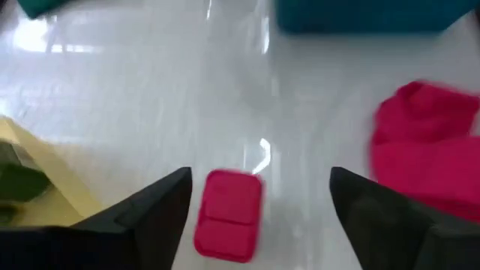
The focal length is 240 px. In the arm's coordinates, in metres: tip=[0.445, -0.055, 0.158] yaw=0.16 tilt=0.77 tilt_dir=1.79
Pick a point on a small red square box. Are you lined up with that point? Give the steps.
Small red square box: pixel (229, 214)
Where the gripper would land if lowered straight down: (262, 207)
Offset right in the picture ≈ -0.025 m
Offset up in the picture ≈ -0.005 m
Picture right, in the arm's axes = (cos(yaw), sin(yaw)) = (cos(0.16), sin(0.16)) = (0.987, 0.159)
Picture up, in the arm's axes = (-sin(yaw), cos(yaw)) = (-0.159, 0.987)
Move = offset right × picture right + offset up × picture up = -0.025 × (0.987, 0.159) + (-0.005) × (-0.159, 0.987) = (-0.024, -0.009) m
Goal = tip + move = (0.445, -0.055) + (-0.024, -0.009) = (0.421, -0.064) m
Length of the move = √((-0.024)² + (-0.009)²) = 0.026 m
Lined up (within 0.02 m)? 0.026 ≥ 0.02, so no
